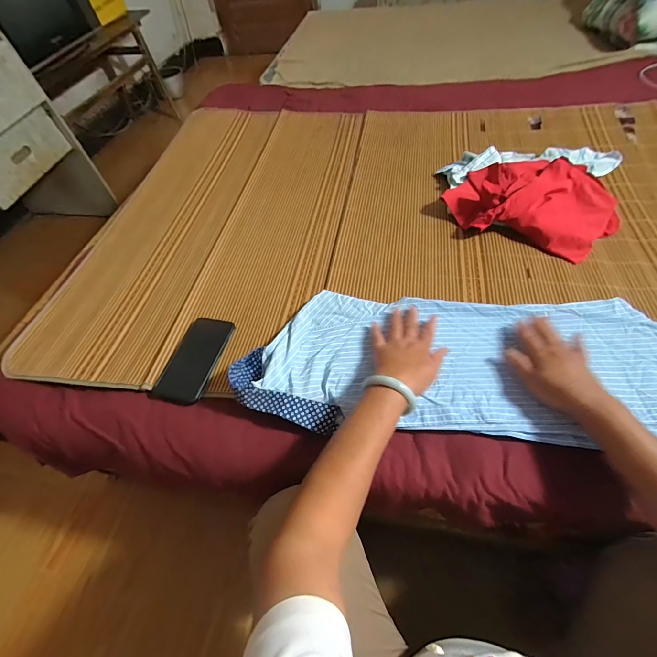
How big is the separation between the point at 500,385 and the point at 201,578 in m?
0.80

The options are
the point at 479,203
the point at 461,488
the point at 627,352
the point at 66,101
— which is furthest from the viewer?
the point at 66,101

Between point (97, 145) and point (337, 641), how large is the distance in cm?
240.4

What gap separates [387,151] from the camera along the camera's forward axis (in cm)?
93.5

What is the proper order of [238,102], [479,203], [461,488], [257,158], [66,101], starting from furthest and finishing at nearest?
[66,101]
[238,102]
[257,158]
[479,203]
[461,488]

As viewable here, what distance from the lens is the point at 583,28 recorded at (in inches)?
50.02

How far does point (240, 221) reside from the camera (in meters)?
0.78

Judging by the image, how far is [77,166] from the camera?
1.37 metres

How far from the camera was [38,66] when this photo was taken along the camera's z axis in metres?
1.47

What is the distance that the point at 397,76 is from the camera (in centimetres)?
127.4

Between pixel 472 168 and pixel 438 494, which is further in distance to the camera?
pixel 472 168

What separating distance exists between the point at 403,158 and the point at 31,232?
160.5 centimetres

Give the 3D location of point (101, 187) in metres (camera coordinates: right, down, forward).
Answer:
(-0.963, -0.594, 1.428)

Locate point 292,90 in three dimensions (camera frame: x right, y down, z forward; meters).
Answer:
(-0.125, -0.820, 1.158)

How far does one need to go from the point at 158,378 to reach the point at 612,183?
1.07 metres

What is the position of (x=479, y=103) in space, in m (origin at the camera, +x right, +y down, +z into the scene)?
(0.537, -0.799, 1.174)

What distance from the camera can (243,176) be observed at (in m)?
0.87

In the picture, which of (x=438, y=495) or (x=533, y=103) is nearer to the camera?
(x=438, y=495)

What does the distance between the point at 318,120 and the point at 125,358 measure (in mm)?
902

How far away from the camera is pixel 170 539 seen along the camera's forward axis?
0.78m

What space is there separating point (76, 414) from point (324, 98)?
1.16m

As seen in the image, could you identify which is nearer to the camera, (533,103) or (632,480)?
(632,480)

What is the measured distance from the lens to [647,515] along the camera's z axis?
340mm
